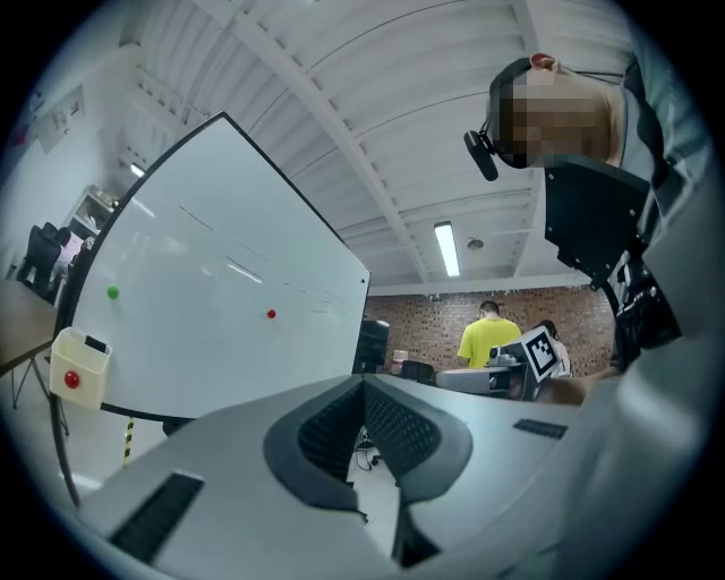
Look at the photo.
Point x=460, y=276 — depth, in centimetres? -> 385 centimeters
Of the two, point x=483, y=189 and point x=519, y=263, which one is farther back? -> point x=519, y=263
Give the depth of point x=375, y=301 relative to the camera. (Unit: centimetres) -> 472 centimeters
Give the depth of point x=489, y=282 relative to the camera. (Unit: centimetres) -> 344 centimeters
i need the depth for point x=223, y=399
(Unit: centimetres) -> 46 centimeters
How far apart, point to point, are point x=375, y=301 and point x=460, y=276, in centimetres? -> 231 centimeters
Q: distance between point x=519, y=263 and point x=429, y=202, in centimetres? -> 234 centimeters
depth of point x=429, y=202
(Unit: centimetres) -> 238 centimeters
